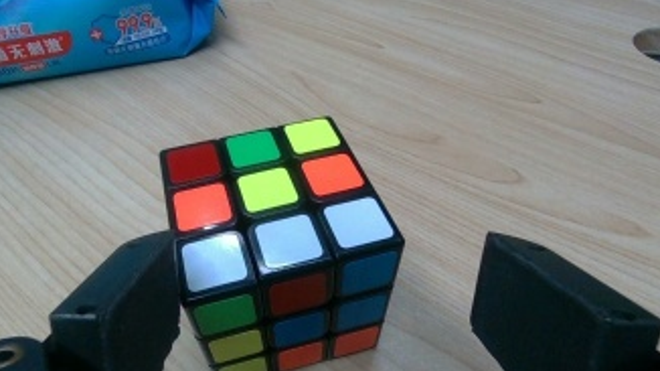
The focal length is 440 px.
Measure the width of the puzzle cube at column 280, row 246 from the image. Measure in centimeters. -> 4.5
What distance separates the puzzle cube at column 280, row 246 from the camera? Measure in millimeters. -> 90
